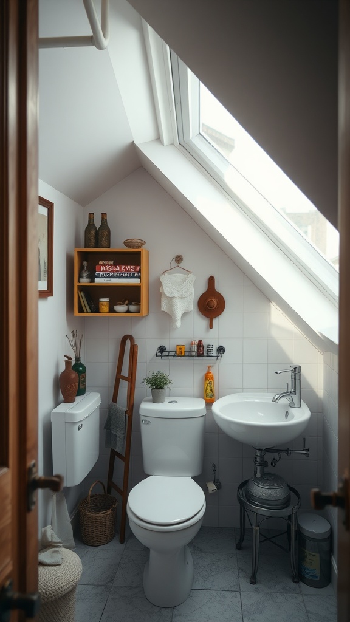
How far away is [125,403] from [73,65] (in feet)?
6.69

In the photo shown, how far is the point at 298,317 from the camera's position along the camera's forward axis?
2.45 meters

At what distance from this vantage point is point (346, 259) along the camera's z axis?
2.70ft

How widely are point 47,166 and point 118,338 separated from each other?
3.98ft

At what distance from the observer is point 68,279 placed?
268 cm

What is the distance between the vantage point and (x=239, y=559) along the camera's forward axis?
2492 mm

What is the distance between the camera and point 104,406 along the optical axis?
2926 millimetres

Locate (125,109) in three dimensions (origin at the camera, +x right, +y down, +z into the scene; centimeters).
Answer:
(-22, -91, 194)

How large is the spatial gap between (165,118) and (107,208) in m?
0.88

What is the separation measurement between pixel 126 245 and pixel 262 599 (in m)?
2.06

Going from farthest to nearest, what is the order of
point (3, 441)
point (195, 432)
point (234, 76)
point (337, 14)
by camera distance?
1. point (195, 432)
2. point (234, 76)
3. point (337, 14)
4. point (3, 441)

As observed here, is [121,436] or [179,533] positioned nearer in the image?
[179,533]

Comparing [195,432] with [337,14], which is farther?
[195,432]

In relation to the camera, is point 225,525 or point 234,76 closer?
point 234,76

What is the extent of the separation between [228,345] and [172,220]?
35.3 inches

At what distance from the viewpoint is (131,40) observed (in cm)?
152

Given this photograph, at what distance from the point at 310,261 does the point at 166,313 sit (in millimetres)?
978

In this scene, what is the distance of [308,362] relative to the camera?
274 cm

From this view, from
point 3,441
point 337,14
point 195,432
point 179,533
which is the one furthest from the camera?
point 195,432

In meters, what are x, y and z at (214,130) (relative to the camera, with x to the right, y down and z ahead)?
(0.20, -0.91, 2.18)

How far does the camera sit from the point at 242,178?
2.38 m

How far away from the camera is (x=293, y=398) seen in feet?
8.37

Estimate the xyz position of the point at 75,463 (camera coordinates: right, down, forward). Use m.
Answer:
(-0.54, 0.83, 2.34)
